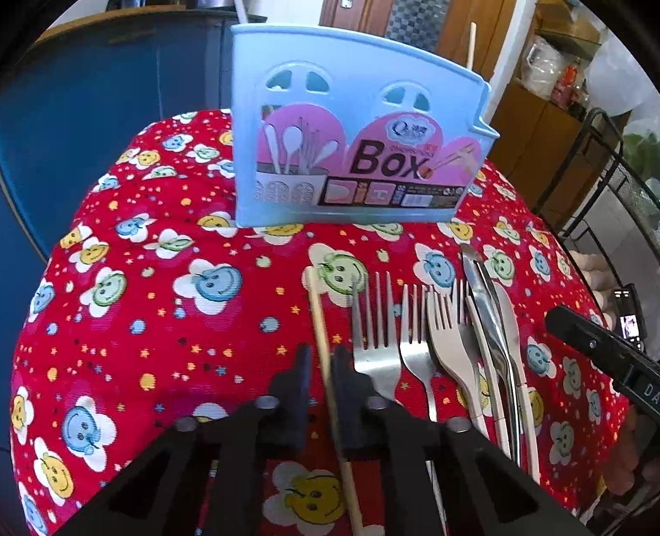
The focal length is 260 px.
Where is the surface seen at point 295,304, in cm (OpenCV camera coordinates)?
(-1.9, 2.0, 14.2)

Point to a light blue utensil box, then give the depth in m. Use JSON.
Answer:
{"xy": [354, 144], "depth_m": 0.139}

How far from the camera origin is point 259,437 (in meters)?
0.064

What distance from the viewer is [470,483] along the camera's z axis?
40mm

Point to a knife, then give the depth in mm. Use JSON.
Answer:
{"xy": [486, 305], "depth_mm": 160}

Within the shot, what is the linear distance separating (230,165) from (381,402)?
0.242 metres

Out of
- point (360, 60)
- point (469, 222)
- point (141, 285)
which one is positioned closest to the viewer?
point (360, 60)

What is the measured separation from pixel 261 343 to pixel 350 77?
0.144 metres

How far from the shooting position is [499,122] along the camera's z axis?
91.1 centimetres

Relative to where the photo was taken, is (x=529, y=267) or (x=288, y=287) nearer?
(x=288, y=287)

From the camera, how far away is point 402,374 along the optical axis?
0.131 m

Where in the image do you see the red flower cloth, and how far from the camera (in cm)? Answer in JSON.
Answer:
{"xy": [159, 314], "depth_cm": 11.8}

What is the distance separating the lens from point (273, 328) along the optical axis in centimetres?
13.3

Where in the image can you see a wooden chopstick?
(326, 357)

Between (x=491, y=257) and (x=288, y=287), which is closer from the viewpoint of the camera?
(x=288, y=287)

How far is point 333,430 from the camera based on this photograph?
0.104 m

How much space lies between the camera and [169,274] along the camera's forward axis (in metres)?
0.135

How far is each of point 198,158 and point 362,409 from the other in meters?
0.276

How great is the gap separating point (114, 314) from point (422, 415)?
17.8 cm

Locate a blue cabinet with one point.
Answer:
(94, 117)

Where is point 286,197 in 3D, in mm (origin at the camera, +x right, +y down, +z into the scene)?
(-28, -45, 164)

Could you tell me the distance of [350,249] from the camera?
16.4 centimetres
